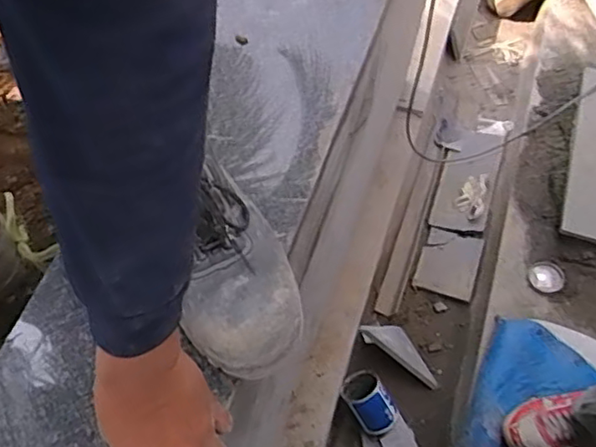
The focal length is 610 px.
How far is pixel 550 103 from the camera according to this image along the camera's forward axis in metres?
2.10

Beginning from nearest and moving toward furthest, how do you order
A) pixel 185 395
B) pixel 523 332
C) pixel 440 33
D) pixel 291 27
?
pixel 185 395 → pixel 291 27 → pixel 523 332 → pixel 440 33

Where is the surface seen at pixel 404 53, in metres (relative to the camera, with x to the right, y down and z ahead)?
(0.327, -0.530, 1.916)

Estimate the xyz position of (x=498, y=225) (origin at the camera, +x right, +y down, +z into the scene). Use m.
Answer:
(0.614, 0.003, 1.953)

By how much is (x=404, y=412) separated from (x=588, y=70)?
4.022 feet

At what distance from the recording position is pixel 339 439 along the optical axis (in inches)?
65.16

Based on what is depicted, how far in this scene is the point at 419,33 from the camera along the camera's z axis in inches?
74.81

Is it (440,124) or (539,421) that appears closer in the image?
(539,421)

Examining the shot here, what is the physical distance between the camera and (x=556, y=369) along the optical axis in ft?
5.22

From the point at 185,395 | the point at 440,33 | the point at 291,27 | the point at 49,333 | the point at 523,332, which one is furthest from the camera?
the point at 440,33

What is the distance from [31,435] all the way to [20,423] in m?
0.01

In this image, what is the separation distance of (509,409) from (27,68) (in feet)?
4.97

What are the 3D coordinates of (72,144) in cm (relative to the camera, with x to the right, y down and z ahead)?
(-9.5, -3.4, 25.1)

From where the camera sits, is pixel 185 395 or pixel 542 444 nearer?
pixel 185 395

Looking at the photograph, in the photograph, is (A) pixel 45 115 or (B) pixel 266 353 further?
(B) pixel 266 353

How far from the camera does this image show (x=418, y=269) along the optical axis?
1940 millimetres

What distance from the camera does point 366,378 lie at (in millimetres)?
1642

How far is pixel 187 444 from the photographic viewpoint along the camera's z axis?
1.411ft

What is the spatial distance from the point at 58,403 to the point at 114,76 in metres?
0.39

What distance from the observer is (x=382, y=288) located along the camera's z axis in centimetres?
189.9

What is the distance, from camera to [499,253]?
74.64 inches

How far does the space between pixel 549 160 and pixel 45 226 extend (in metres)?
1.63
